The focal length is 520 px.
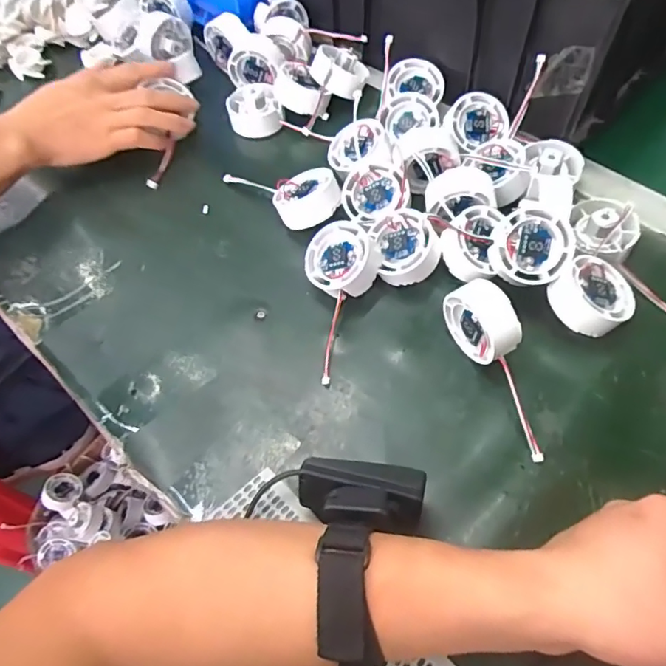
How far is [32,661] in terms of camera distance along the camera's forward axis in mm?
237

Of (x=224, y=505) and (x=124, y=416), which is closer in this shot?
(x=224, y=505)

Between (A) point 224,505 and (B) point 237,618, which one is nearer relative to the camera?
(B) point 237,618

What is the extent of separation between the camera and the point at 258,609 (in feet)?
0.79

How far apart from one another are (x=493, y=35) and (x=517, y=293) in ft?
0.81

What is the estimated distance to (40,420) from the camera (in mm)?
845

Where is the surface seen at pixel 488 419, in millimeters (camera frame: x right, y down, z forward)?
(103, 58, 347)

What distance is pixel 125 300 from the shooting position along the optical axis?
16.46 inches

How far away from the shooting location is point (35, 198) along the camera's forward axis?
50.1cm

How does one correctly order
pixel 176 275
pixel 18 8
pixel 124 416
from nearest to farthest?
pixel 124 416 → pixel 176 275 → pixel 18 8

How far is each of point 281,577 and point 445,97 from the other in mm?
432

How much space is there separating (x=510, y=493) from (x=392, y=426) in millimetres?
84

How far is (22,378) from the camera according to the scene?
759 millimetres

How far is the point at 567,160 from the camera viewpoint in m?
0.45

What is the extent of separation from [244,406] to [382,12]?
40.7 cm

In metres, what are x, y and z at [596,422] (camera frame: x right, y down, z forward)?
(0.173, 0.059, 0.342)

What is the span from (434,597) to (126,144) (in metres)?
0.45

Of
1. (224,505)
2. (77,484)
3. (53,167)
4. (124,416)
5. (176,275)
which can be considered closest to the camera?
(224,505)

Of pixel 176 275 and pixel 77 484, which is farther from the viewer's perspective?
pixel 77 484

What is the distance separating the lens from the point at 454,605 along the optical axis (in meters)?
0.23

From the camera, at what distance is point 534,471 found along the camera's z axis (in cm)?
32.4

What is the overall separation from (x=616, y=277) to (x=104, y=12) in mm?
613

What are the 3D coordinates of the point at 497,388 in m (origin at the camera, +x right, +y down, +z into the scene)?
(0.113, 0.038, 0.358)
